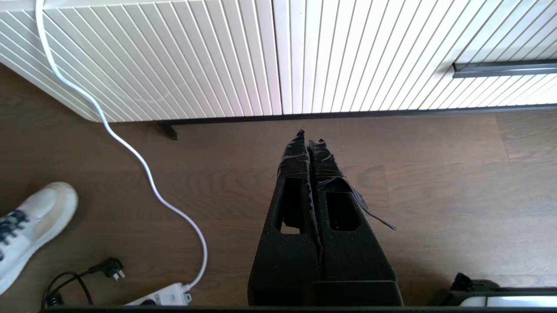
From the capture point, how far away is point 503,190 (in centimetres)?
69.9

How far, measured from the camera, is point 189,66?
488 millimetres

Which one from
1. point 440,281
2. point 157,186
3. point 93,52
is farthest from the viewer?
point 157,186

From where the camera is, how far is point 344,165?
74.3cm

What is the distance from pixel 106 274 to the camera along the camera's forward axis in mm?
651

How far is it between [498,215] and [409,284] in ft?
0.918

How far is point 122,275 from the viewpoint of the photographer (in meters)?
0.664

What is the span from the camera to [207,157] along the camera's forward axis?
30.14 inches

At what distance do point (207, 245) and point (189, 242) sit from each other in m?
0.046

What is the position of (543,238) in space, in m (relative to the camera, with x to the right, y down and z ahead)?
(0.612, 0.179, 0.654)

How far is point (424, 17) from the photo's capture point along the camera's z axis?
401 mm

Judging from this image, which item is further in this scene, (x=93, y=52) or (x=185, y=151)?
(x=185, y=151)

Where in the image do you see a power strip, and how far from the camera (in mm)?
[161,297], 618 mm

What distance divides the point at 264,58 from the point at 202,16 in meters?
0.121

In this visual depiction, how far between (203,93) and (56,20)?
0.243 meters

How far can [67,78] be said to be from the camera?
512 mm

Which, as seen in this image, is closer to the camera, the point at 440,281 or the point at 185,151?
the point at 440,281

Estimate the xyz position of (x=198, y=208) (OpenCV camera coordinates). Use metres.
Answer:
(-0.202, 0.121, 0.714)
